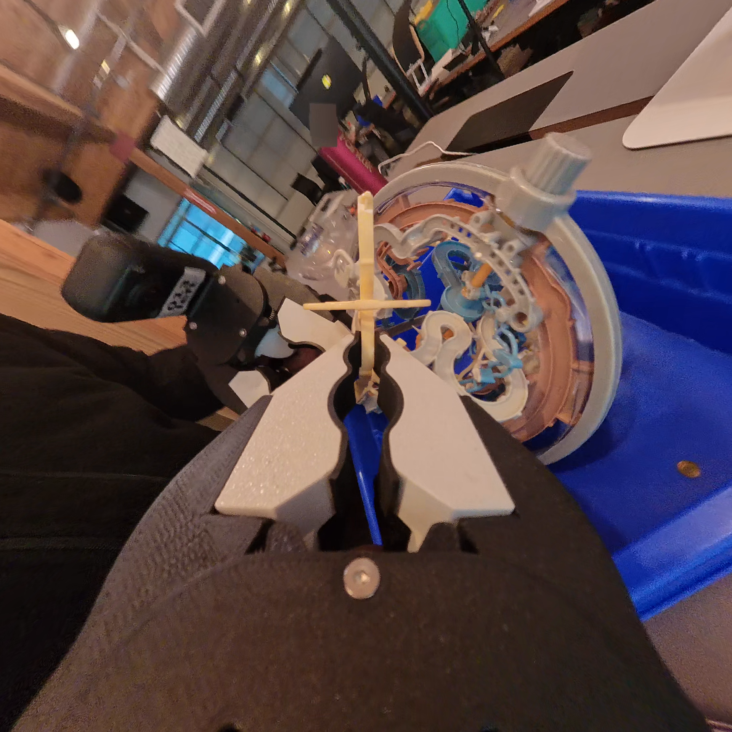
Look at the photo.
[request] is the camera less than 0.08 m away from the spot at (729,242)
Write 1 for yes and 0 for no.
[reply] 0
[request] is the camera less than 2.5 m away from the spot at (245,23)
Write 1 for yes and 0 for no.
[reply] 0
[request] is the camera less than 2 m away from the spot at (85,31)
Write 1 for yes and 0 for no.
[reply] 0
